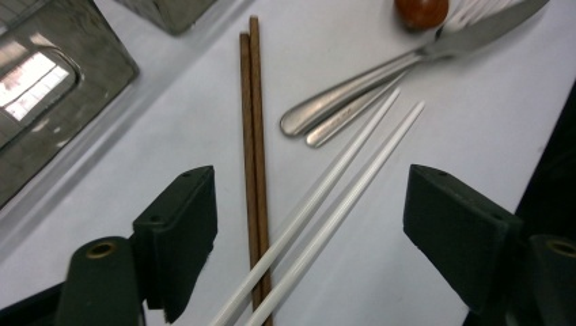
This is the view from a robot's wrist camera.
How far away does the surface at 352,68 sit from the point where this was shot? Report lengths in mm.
That's 217mm.

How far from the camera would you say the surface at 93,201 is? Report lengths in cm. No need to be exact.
About 18cm from the camera.

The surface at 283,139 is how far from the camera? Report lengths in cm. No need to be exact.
Maybe 20cm.

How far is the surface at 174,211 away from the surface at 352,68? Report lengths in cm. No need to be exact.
Roughly 18cm in a straight line.

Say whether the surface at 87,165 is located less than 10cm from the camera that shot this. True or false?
false

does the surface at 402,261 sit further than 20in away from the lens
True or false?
false

